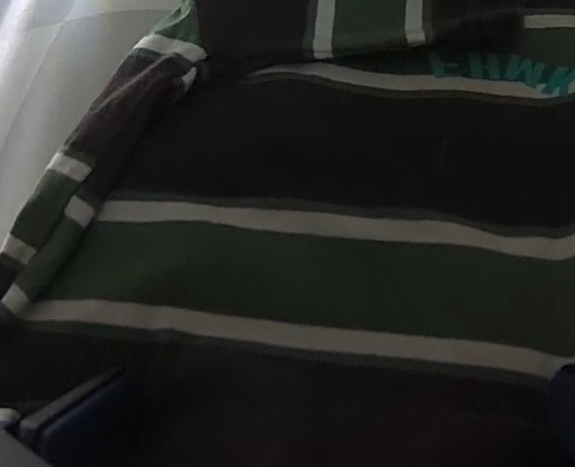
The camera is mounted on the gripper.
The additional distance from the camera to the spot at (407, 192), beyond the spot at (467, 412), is 3 cm.
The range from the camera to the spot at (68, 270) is 17 cm.
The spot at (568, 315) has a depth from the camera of 15 cm.
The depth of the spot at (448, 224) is 16 cm.
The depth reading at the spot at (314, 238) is 17 cm.
